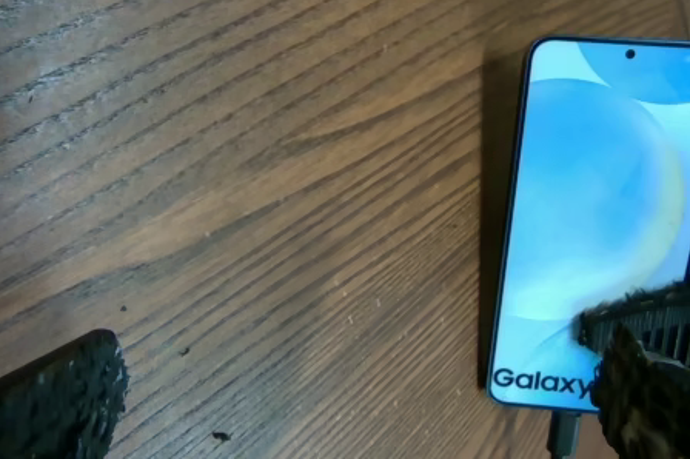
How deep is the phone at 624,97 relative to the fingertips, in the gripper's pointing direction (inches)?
4.3 inches.
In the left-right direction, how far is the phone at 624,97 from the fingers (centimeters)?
Right by 9.4 centimeters.
